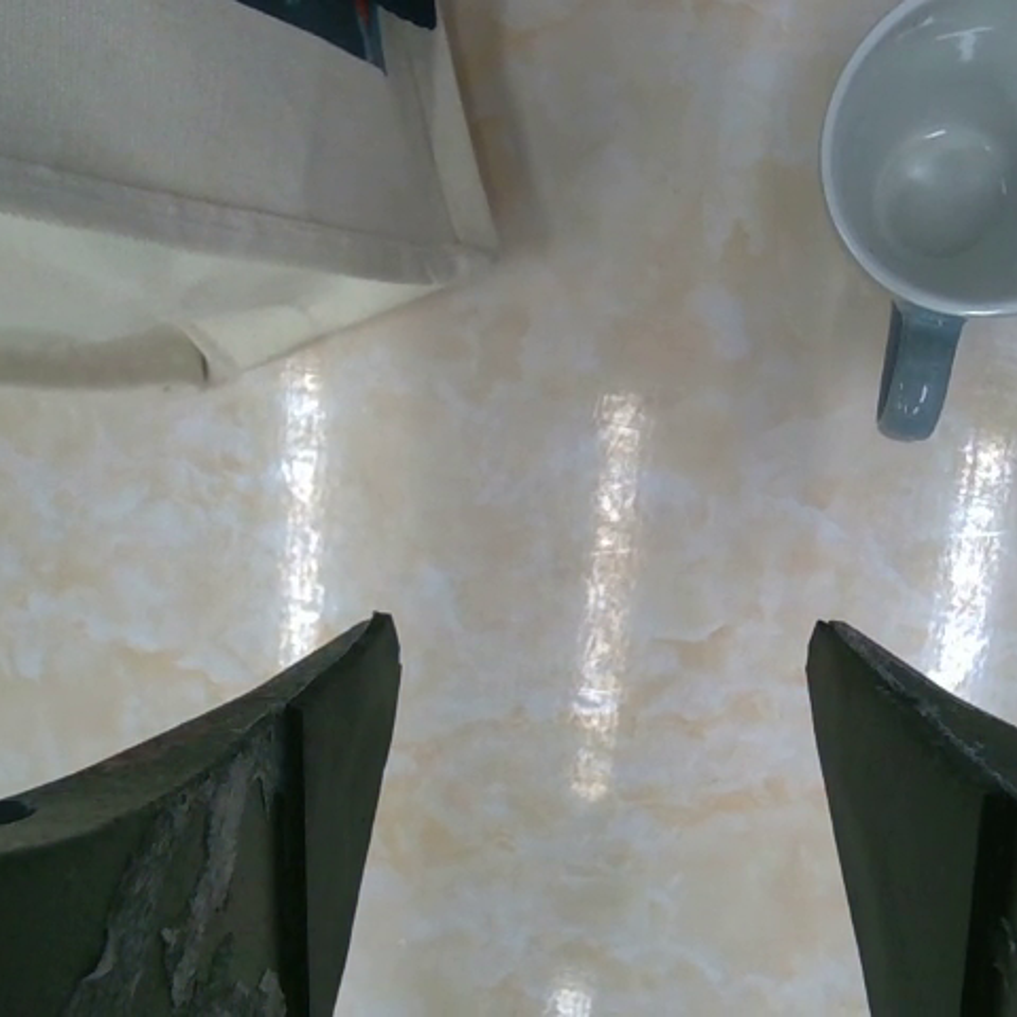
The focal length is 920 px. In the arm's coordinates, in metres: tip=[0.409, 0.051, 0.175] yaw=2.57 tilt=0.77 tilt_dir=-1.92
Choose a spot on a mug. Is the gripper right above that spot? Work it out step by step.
Mug: pixel (996, 149)
Where the gripper would land: (709, 519)
Offset right in the picture ≈ 0.081 m
Offset up in the picture ≈ 0.112 m
Picture right, in the arm's axes = (cos(yaw), sin(yaw)) = (cos(2.57), sin(2.57)) = (-0.841, 0.541)
Picture up, in the arm's axes = (-sin(yaw), cos(yaw)) = (-0.541, -0.841)
Move = offset right · picture right + offset up · picture up = 0.081 · (-0.841, 0.541) + 0.112 · (-0.541, -0.841) = (-0.129, -0.050) m
New position = tip + move = (0.409, 0.051) + (-0.129, -0.050) = (0.280, 0.001) m
Distance to move = √((-0.129)² + (-0.050)²) = 0.138 m
Lined up (within 0.02 m)? 0.138 ≥ 0.02, so no
